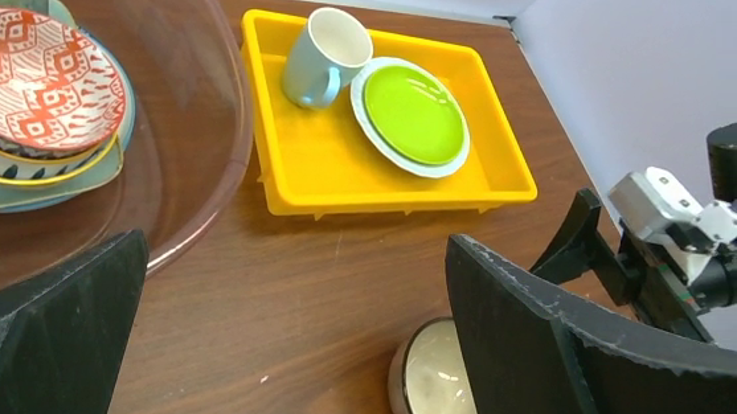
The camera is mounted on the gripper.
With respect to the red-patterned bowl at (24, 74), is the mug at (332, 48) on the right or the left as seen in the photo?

right

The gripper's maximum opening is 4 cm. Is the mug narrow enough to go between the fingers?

No

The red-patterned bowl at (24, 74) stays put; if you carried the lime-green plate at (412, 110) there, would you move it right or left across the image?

left

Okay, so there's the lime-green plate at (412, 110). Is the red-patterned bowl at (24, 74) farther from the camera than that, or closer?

closer

